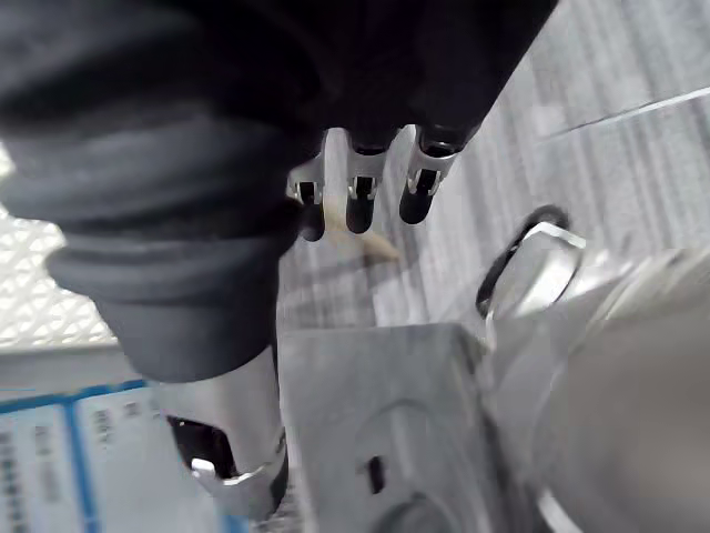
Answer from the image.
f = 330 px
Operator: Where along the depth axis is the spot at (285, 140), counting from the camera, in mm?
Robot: Estimated at 54 mm.
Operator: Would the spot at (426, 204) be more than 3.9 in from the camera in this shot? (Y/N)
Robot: Y
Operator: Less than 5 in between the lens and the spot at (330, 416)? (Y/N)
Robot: N
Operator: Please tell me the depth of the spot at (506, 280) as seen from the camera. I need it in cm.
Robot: Roughly 55.3 cm.
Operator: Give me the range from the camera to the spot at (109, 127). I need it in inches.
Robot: 1.7 in, roughly.
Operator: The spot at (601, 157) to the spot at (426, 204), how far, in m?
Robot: Looks like 0.521 m.
